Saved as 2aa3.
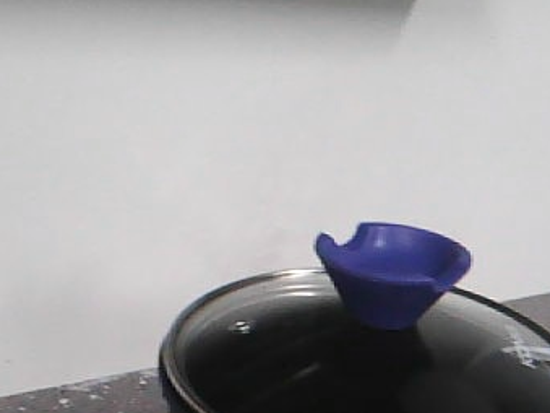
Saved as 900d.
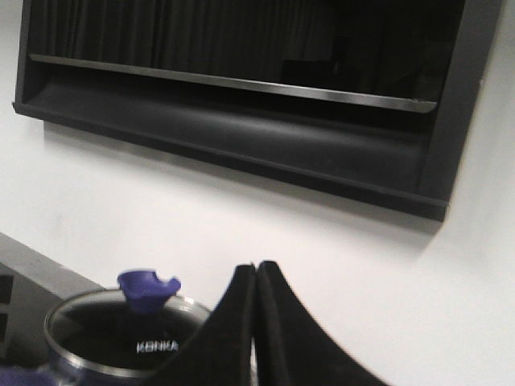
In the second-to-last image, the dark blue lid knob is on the right.
